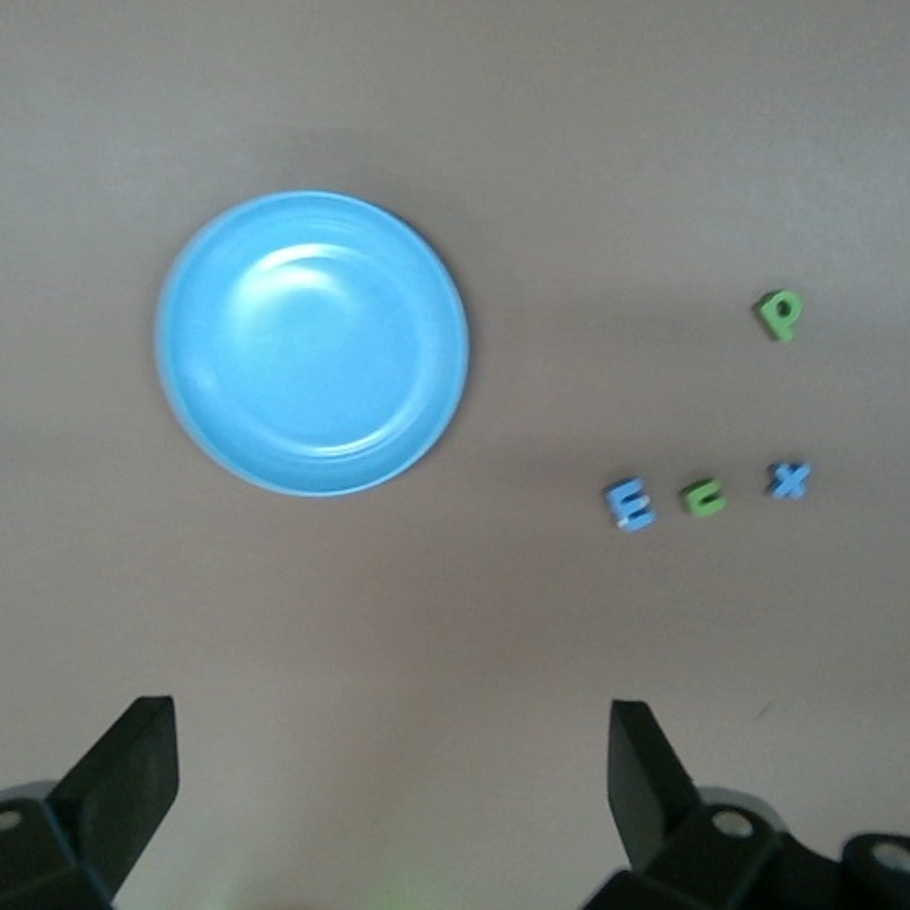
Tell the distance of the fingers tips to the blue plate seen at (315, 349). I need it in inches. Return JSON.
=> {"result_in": 14.6}
